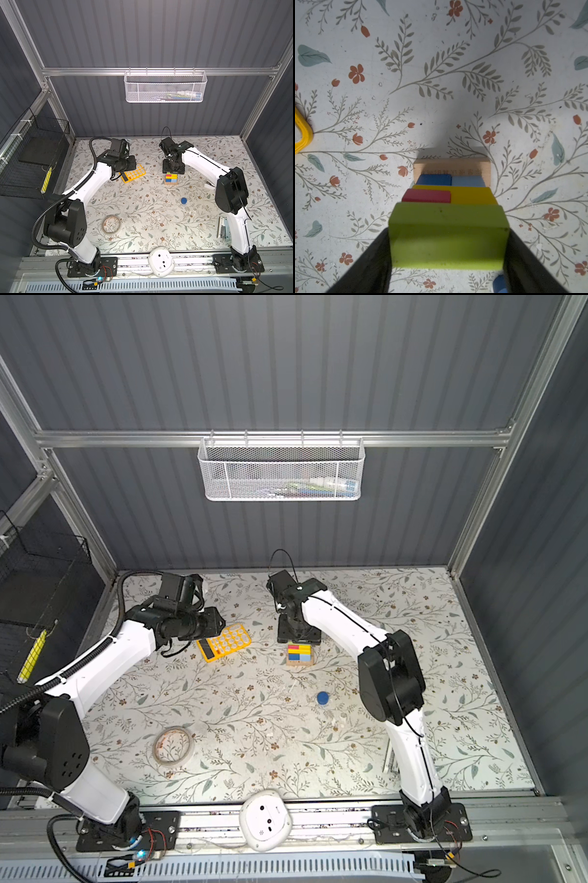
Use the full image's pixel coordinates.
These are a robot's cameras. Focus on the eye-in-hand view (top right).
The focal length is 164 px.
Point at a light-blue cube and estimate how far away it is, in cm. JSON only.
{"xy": [468, 180], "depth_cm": 14.7}
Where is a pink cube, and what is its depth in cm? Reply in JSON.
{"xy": [426, 196], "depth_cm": 10.6}
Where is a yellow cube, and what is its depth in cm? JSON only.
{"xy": [472, 197], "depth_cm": 10.9}
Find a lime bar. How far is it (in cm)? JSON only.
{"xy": [448, 233], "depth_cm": 8.1}
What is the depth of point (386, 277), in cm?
8.1
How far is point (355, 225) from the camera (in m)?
0.190
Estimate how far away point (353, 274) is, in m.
0.061
